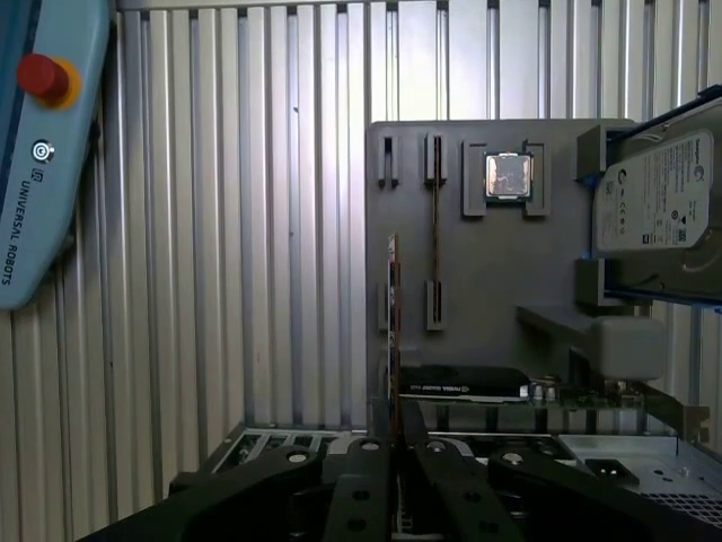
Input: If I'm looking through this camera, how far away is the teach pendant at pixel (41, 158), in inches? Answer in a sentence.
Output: The distance between the lens and the teach pendant at pixel (41, 158) is 12.6 in.
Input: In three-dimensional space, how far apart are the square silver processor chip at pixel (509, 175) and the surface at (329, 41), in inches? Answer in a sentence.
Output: Measured in 3D, the distance from the square silver processor chip at pixel (509, 175) to the surface at (329, 41) is 6.9 in.
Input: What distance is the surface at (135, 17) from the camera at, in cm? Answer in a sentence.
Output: From the viewpoint of this photo, the surface at (135, 17) is 35.4 cm away.
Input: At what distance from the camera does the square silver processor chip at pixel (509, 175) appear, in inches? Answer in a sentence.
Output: From where the picture was taken, the square silver processor chip at pixel (509, 175) is about 12.9 in away.
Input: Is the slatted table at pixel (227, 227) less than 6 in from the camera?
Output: no
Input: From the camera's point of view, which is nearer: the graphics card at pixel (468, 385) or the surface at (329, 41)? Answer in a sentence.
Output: Comparing the graphics card at pixel (468, 385) and the surface at (329, 41), the smaller distance from the camera belongs to the graphics card at pixel (468, 385).
